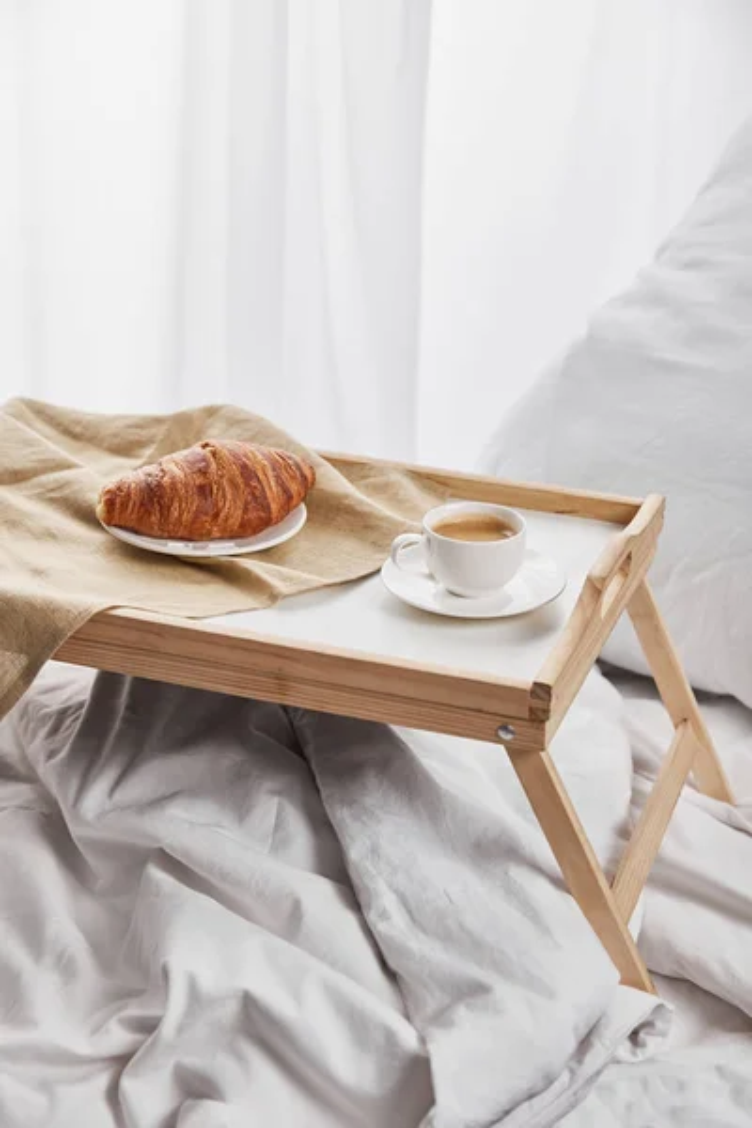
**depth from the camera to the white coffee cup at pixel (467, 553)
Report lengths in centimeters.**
153.3 cm

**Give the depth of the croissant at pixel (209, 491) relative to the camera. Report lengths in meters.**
1.620 m

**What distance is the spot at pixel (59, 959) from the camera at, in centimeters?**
152.8 cm

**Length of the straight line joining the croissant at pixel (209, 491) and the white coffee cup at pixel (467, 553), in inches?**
7.8 in

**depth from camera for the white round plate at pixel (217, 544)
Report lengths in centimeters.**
163.0 cm

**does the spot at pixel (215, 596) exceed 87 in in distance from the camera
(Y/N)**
N

